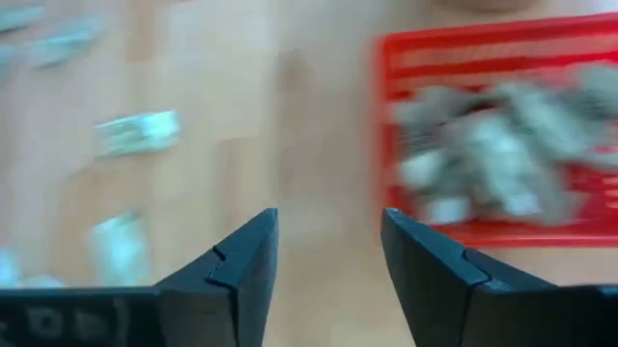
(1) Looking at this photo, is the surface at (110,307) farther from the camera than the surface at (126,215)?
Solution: no
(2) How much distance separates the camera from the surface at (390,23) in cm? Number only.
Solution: 23.3
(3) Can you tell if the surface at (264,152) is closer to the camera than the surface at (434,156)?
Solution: no
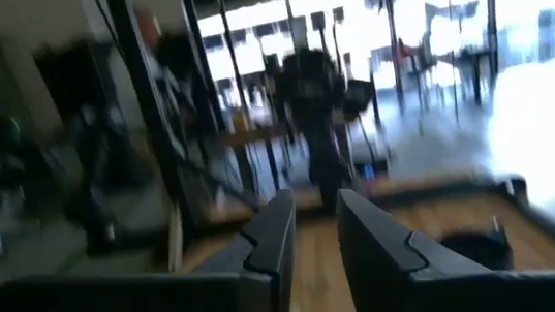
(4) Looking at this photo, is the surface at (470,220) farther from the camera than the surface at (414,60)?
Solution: no
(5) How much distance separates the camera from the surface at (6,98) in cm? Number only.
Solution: 336.7
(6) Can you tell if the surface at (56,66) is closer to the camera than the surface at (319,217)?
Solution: no
